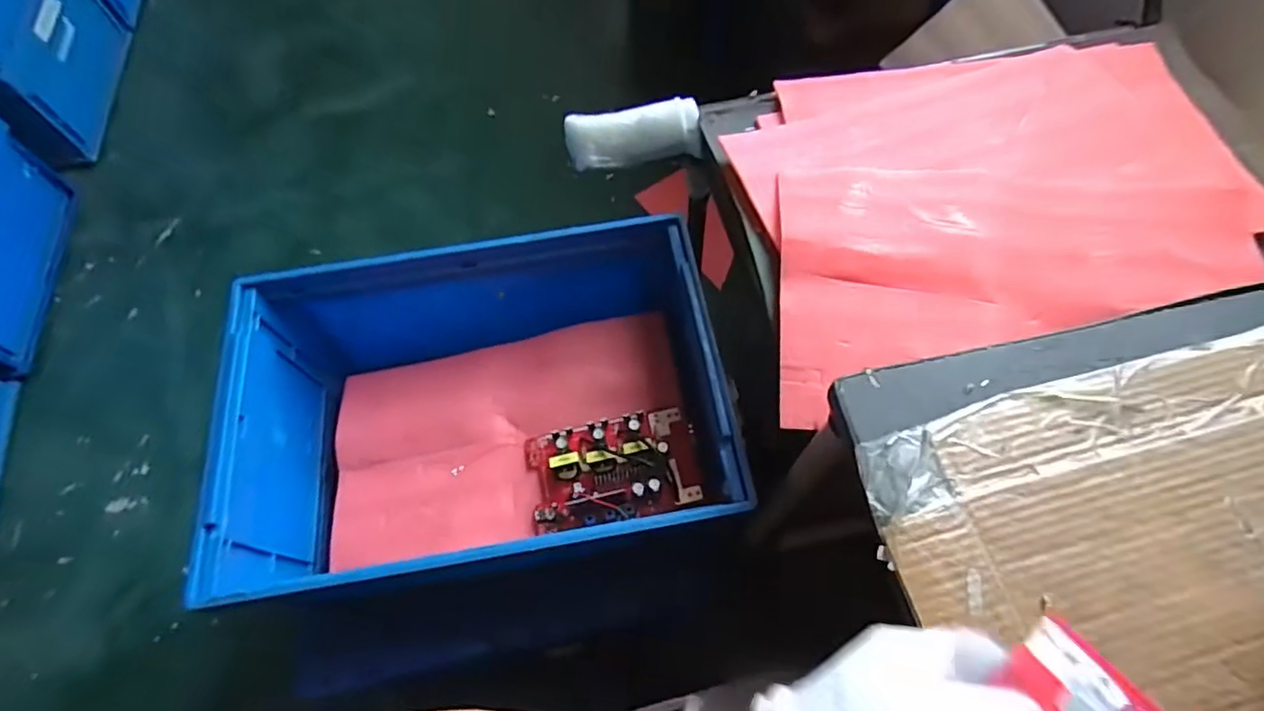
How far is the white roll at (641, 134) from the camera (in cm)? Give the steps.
Opposite edges: (565, 145), (699, 126)
Real size ~ 16.0 cm
Apparent size = sqrt((699 - 565)**2 + (145 - 126)**2) = 135 px
Focal length ~ 600 px
Depth = focal length * real size / apparent size = 600 * 16.0 / 135 = 71.1 cm
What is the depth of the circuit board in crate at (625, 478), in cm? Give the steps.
Opposite edges: (526, 465), (694, 434)
Real size ~ 20.9 cm
Apparent size = sqrt((694 - 526)**2 + (465 - 434)**2) = 171 px
Depth = focal length * real size / apparent size = 600 * 20.9 / 171 = 73.3 cm
